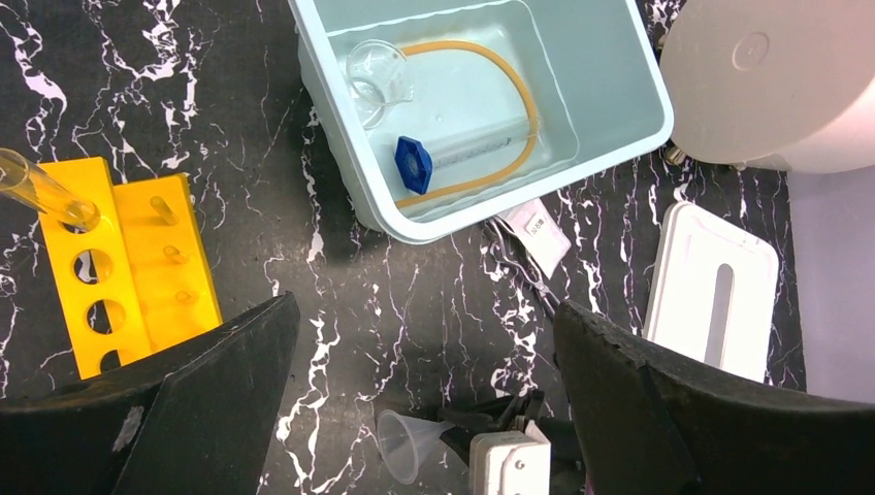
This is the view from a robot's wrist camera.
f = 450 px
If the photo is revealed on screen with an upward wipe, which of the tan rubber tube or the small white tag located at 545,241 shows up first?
the small white tag
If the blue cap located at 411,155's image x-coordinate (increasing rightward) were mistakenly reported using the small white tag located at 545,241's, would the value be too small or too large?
too large
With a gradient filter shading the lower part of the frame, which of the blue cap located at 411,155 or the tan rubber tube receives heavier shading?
the blue cap
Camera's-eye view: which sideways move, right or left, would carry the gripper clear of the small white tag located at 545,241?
left
